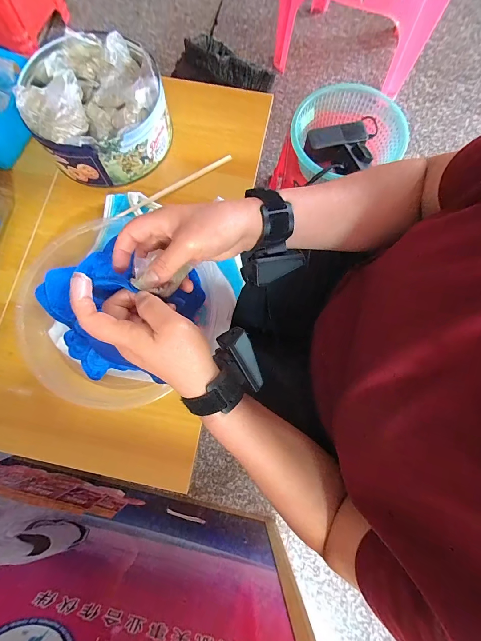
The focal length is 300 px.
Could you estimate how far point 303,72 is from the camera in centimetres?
108.9

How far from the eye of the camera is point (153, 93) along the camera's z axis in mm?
404

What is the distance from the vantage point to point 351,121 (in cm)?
70.2

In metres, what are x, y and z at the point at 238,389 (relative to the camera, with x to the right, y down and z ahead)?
(-0.002, 0.068, 0.290)

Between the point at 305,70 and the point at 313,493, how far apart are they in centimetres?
132.1

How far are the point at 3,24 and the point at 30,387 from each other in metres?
1.21

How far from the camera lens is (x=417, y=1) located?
824mm

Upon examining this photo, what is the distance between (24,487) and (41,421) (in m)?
0.40

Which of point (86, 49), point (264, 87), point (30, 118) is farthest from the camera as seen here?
point (264, 87)

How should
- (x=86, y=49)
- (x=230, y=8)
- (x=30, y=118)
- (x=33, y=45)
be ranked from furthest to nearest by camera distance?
(x=230, y=8) > (x=33, y=45) > (x=86, y=49) > (x=30, y=118)

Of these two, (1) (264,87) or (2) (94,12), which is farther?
(2) (94,12)

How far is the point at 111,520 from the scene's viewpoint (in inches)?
22.15

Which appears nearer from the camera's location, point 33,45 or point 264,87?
point 264,87

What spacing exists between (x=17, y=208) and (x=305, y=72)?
1.10 meters

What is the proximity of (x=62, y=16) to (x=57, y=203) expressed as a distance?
1111mm

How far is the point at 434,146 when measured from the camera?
3.359 feet

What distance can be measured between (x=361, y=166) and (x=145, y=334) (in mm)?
592

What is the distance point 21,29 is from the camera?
38.03 inches

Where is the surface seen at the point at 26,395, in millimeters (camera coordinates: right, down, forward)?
(-269, 96, 367)

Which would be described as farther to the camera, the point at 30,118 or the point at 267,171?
the point at 267,171

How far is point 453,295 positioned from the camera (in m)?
0.22

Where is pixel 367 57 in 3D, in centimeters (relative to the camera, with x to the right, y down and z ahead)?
(44.3, -91.7, 109.8)

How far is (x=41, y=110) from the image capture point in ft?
1.28
